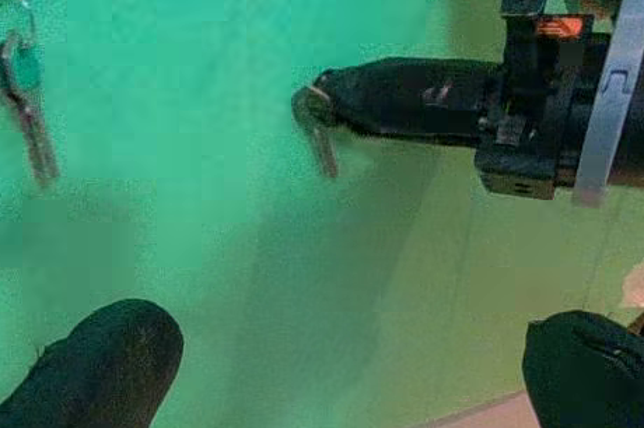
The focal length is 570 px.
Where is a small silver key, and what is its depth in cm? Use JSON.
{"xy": [13, 59], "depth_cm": 18.6}
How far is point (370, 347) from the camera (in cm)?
35.3
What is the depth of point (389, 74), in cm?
22.0
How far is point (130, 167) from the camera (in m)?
0.24
